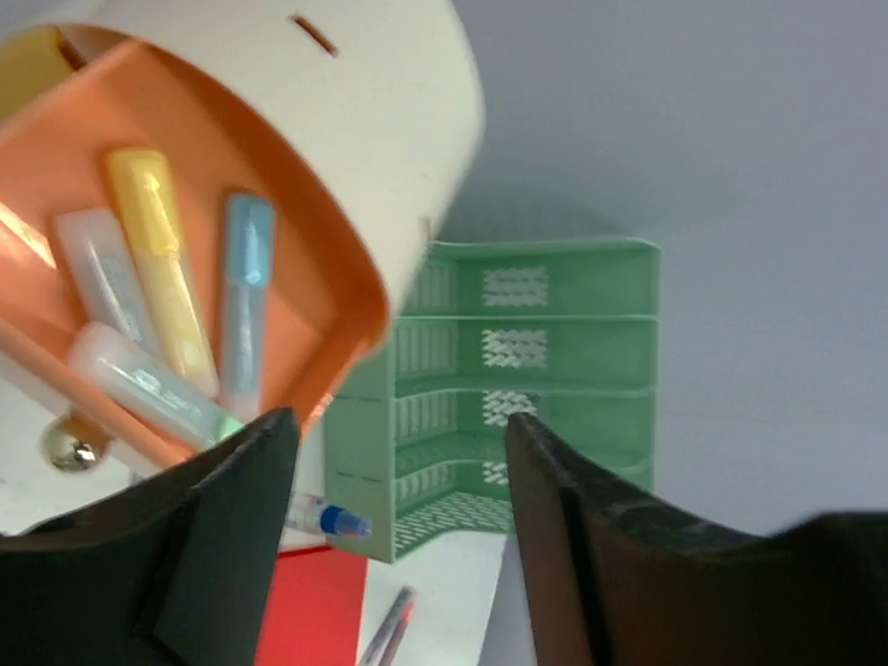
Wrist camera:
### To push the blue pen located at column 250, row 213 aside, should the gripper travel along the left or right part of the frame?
Left

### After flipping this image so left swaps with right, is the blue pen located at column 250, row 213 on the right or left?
Right

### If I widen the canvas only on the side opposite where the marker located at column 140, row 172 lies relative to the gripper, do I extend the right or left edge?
Right

